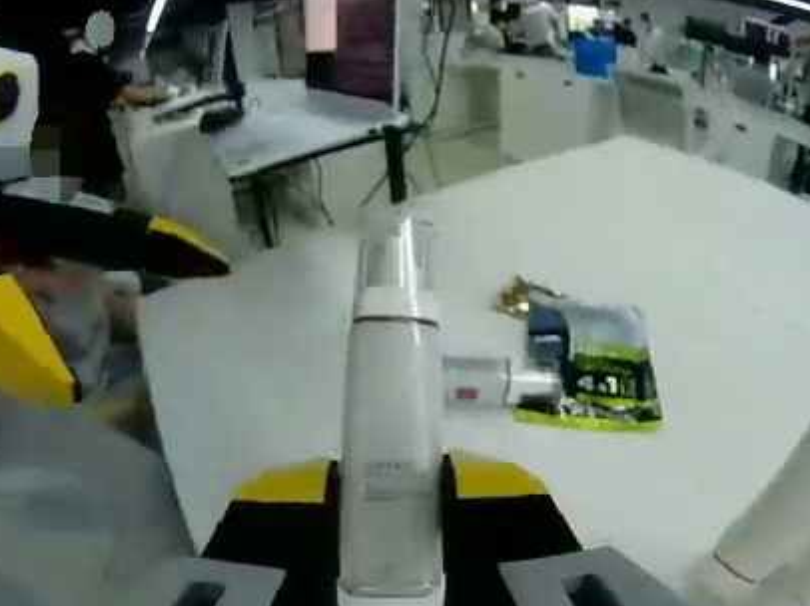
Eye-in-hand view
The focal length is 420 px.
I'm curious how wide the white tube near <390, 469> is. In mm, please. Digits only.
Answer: 27
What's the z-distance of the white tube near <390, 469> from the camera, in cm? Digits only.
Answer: 10.3
